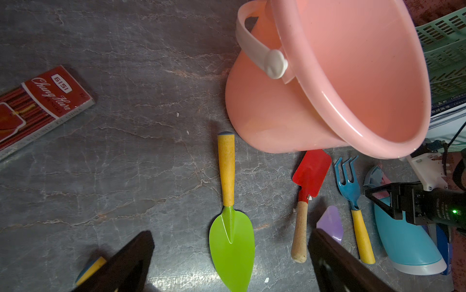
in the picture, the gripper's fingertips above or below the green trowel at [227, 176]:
below
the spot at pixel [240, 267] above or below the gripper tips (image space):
below
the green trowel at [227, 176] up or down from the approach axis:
down
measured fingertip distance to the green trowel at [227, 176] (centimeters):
14
